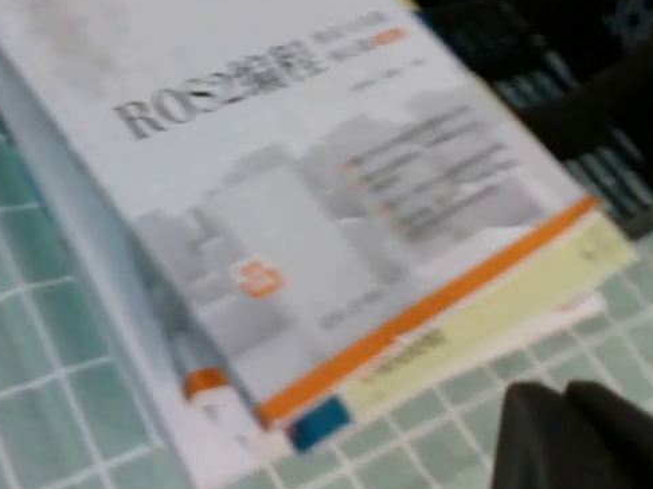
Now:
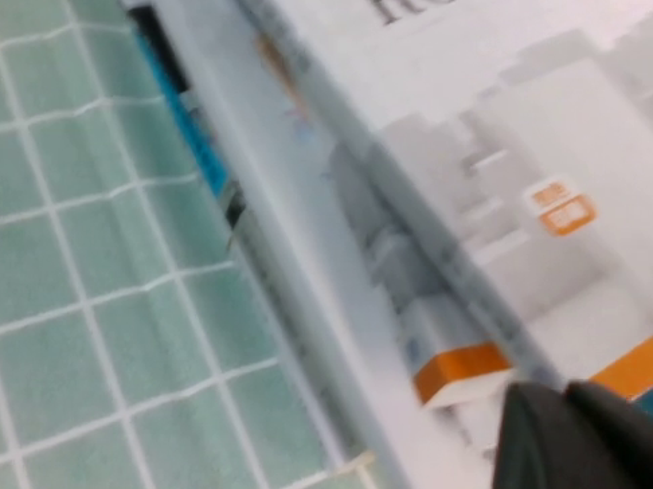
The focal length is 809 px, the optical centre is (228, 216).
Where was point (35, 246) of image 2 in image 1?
out of view
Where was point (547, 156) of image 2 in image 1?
[252, 239]
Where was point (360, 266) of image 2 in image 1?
[142, 299]
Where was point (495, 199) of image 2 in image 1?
[210, 270]
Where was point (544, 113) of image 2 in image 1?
[256, 206]
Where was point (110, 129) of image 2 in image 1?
out of view
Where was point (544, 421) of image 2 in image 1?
on the gripper
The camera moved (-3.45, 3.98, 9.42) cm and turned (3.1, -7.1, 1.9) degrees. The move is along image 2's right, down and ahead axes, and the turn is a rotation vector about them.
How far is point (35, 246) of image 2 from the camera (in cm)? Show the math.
Match in image 1: out of view, so can't triangulate
Estimated depth ≈ 33.6 cm
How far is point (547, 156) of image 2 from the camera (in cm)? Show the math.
Match in image 1: (252, 239)
Lens distortion: small
Without the rotation = (252, 239) rotated by (-3.1, 7.1, -1.9) degrees = (355, 281)
Parallax in x = 355 - 547 = -192 px
Pixels from centre = 355 - 228 = 127 px
Depth = (focal length × move right - pixels from centre × move ahead) / parallax = (809 × (-3.45) - 127 × 9.42) / (-192) = (-2791.05 - 1196.34) / (-192) = -3987.39 / (-192) = 20.8 cm
